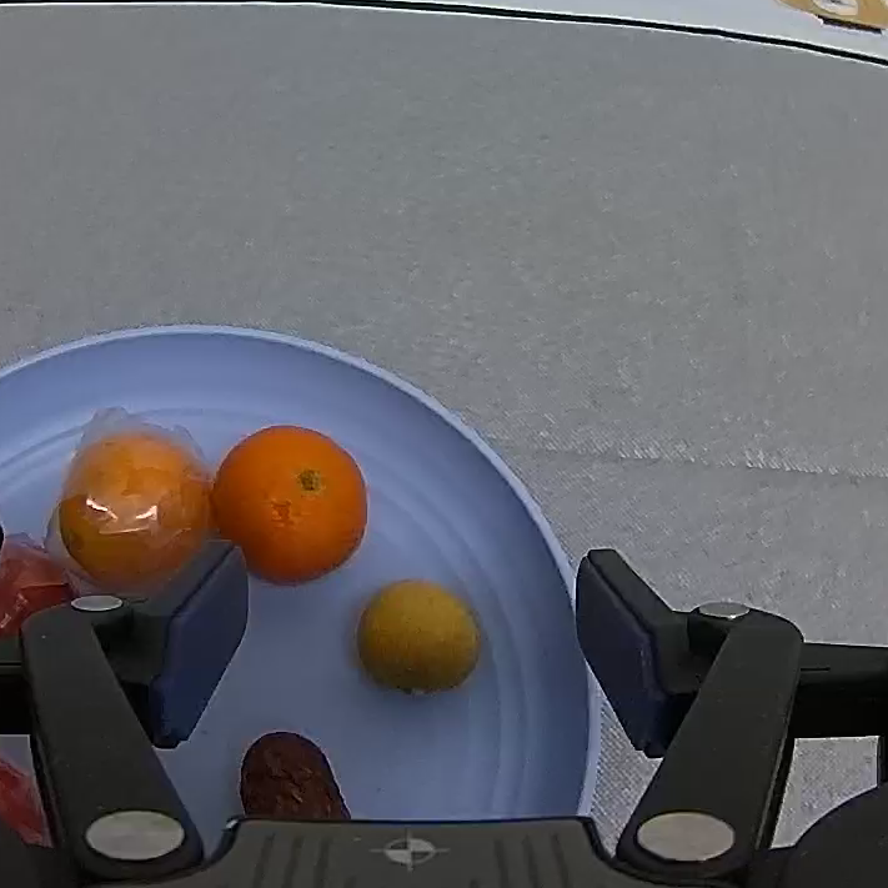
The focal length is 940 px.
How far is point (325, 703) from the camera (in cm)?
21.1
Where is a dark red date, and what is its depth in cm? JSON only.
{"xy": [294, 777], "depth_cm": 18.4}
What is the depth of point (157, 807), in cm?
6.1
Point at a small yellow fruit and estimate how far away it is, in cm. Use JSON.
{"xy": [419, 636], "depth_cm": 20.3}
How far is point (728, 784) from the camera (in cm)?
6.3
